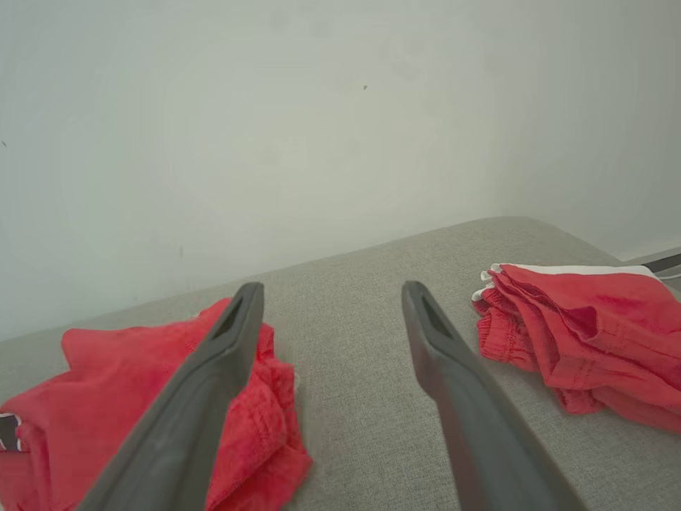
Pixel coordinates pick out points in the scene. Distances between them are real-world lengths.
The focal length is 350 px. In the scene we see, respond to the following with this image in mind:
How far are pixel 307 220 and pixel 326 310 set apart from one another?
0.289 metres

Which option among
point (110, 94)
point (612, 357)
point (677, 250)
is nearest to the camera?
point (612, 357)

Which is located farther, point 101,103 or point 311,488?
point 101,103

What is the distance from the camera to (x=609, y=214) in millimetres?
695

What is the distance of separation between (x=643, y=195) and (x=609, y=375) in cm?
69.9

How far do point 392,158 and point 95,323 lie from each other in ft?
1.627

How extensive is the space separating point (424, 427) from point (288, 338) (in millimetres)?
147

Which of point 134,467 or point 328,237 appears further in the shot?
point 328,237

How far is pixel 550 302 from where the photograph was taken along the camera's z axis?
24.0cm

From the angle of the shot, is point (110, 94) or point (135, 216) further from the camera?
point (135, 216)

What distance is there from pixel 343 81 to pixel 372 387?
1.482 feet

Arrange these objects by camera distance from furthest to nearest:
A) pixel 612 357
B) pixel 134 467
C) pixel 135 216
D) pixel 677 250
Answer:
pixel 677 250 > pixel 135 216 > pixel 612 357 > pixel 134 467

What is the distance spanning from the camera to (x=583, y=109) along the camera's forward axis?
59.3cm

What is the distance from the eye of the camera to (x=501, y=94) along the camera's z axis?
567 millimetres

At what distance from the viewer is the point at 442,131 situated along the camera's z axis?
0.580m

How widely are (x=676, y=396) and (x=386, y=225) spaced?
19.18 inches

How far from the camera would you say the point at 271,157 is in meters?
0.563

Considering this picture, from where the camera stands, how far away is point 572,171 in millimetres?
642

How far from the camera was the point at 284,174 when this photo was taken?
576mm

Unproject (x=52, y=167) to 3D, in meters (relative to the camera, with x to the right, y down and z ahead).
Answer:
(-0.441, -0.134, 0.524)

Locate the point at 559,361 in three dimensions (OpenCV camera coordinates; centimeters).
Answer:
(13.4, 6.5, 21.0)

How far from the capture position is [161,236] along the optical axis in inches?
23.41

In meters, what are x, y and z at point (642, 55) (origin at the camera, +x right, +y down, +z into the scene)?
(0.513, -0.340, 0.564)
